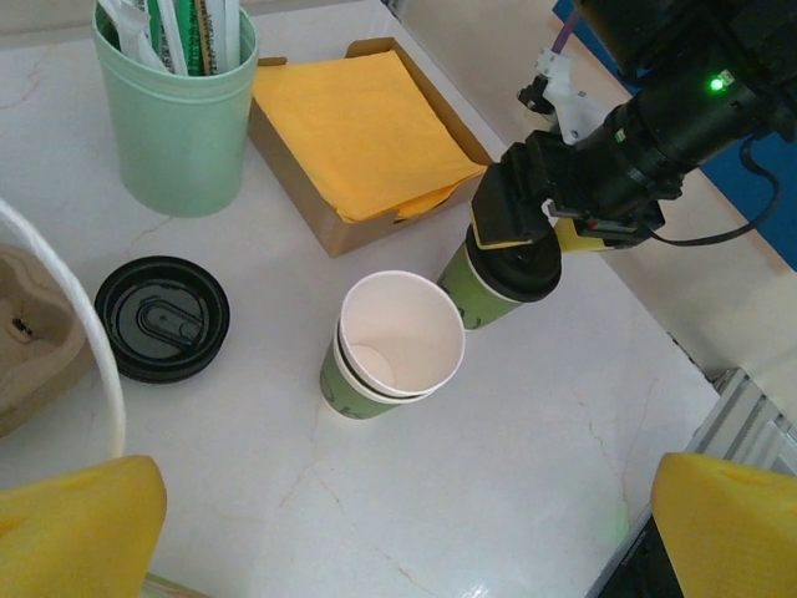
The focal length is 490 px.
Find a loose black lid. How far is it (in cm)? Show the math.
Position in the image: (162, 318)
Endpoints: (144, 258), (189, 377)
Size in the image = √((189 − 144)² + (377 − 258)²) = 127 px
Real size ≈ 9.3 cm
Depth = focal length × real size ÷ size in the image = 490 × 9.3 ÷ 127 = 35.9 cm
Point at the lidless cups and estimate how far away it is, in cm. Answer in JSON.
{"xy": [401, 334], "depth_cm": 38.2}
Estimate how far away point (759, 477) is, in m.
0.078
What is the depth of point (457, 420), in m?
0.447
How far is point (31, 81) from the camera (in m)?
0.449
